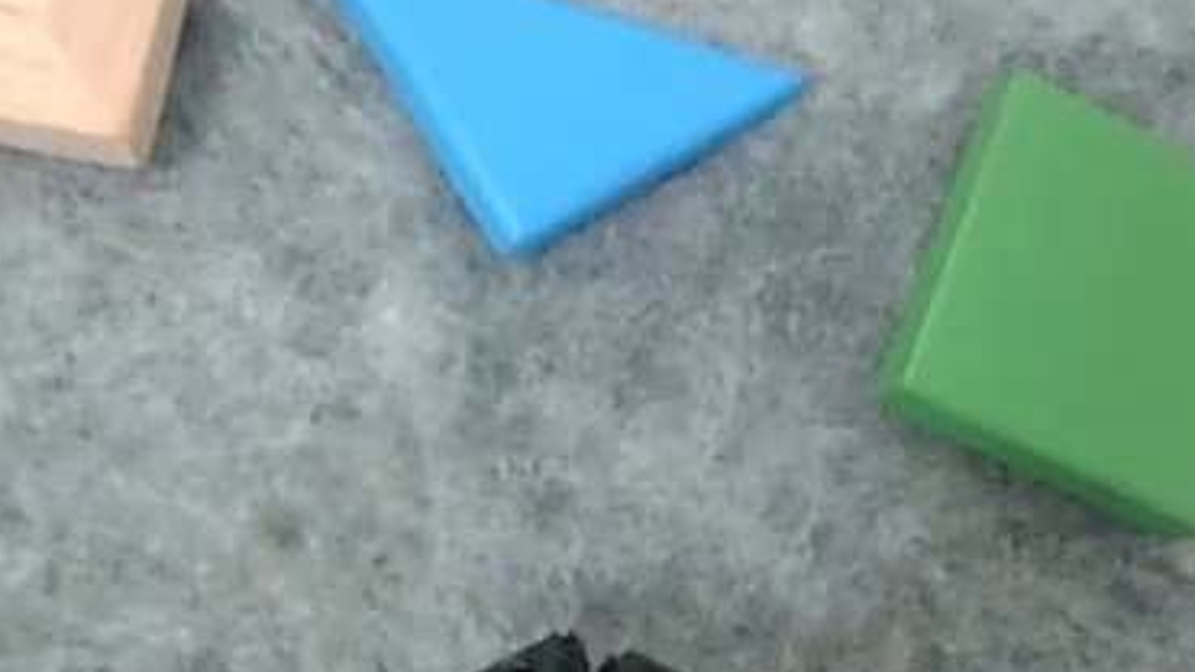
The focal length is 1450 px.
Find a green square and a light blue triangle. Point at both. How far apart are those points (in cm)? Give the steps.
Green square: at (1096, 302), depth: about 14.3 cm
Light blue triangle: at (540, 101), depth: about 13.5 cm
Difference in the image plane: about 5.7 cm
Depth difference = 14.3 - 13.5 = 0.8 cm
Total distance = sqrt(difference in the image plane^2 + depth difference^2) = sqrt(5.7^2 + 0.8^2) = 5.8 cm
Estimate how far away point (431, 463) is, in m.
0.138
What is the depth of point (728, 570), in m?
0.142
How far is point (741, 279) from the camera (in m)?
0.146
